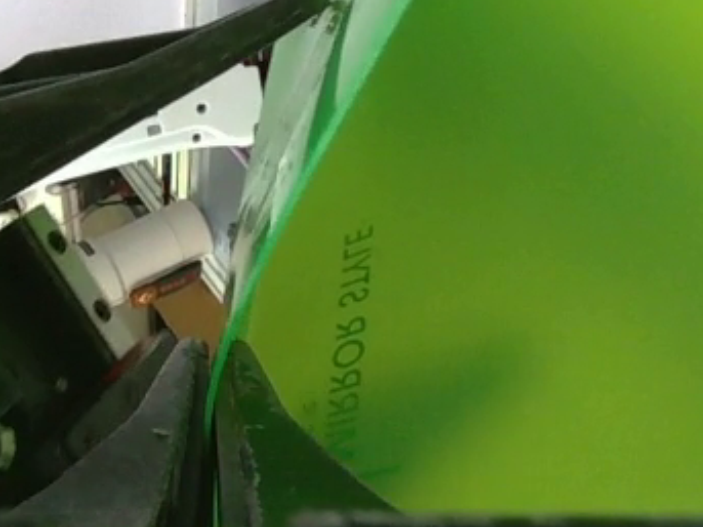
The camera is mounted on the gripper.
larger camera distance the surface at <214, 269> or the surface at <15, 300>:
the surface at <214, 269>
the surface at <123, 411> z distance from camera:
7.4 inches
range to the surface at <269, 441>:
3.7 inches
which farther the surface at <97, 351> or the surface at <3, 417>:
the surface at <97, 351>
